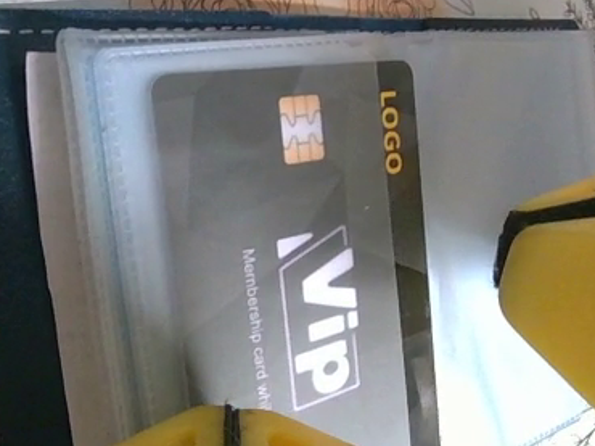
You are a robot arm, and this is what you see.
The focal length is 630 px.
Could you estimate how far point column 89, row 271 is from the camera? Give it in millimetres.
87 mm
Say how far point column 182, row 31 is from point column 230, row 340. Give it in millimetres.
49 mm
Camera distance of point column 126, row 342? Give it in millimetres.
89 mm
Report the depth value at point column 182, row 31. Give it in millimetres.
97 mm
